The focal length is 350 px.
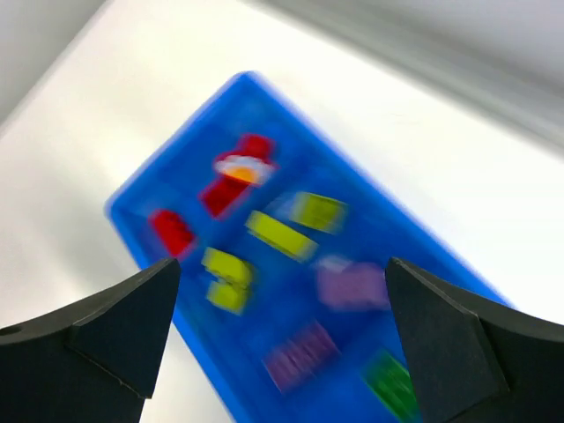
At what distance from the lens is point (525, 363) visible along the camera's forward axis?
0.064 meters

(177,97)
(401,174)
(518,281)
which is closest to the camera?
(518,281)

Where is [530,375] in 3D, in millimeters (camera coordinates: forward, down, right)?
(63, 30, 45)

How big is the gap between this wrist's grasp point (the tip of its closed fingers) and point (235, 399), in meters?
0.165

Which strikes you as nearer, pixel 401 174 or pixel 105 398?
pixel 105 398

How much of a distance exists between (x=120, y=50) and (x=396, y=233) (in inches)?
19.77

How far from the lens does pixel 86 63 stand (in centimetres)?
54.2

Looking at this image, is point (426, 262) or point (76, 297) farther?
point (76, 297)

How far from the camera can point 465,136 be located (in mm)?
346

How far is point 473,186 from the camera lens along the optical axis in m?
0.332

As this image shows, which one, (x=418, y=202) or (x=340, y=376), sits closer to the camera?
(x=340, y=376)

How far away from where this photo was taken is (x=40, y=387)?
6.5 centimetres

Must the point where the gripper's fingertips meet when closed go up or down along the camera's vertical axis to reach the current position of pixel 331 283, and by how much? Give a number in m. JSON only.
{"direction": "down", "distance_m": 0.037}

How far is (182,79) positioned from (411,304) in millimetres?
457

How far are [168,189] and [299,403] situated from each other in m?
0.254

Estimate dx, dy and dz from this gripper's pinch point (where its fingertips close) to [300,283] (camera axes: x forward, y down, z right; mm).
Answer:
(198, 46, 14)

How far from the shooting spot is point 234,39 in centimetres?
46.8

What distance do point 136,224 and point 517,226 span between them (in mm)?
369

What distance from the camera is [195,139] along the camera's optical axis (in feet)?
1.160

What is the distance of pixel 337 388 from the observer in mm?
314

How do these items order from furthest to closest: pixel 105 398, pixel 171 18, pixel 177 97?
pixel 171 18 > pixel 177 97 > pixel 105 398

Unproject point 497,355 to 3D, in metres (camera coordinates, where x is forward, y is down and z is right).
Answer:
(0.073, 0.030, 0.044)

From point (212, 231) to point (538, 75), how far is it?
13.66 inches

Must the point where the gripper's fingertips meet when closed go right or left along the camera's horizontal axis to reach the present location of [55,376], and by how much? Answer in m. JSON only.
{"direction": "left", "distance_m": 0.044}

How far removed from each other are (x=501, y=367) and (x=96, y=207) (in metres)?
0.491

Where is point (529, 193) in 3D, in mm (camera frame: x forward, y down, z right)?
(317, -21, 222)

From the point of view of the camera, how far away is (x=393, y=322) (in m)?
0.313
